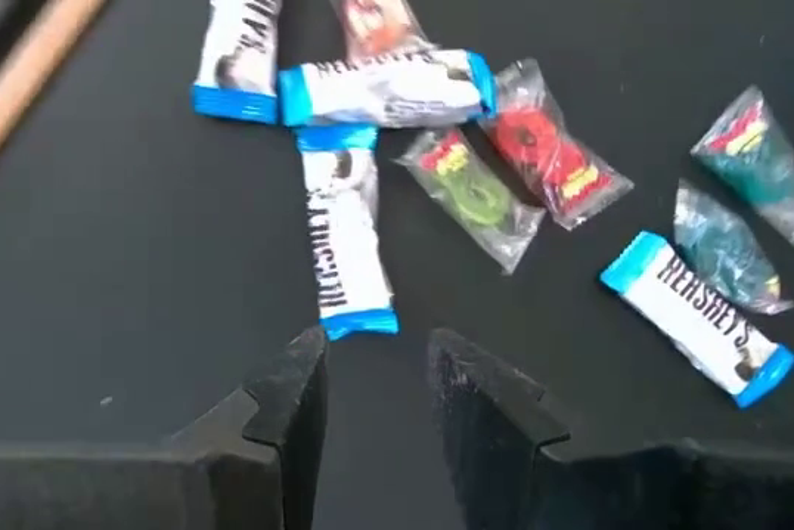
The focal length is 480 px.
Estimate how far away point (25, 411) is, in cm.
19.7
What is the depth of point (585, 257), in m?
0.23
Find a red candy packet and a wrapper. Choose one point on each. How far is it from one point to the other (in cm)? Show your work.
Red candy packet: pixel (577, 185), depth ≈ 22.0 cm
Wrapper: pixel (731, 353), depth ≈ 21.9 cm
Difference across the image ≈ 10.6 cm
Depth difference = 22.0 - 21.9 = 0.1 cm
Straight-line distance = sqrt(difference across the image^2 + depth difference^2) = sqrt(10.6^2 + 0.1^2) = 10.6 cm
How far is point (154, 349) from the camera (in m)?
0.20
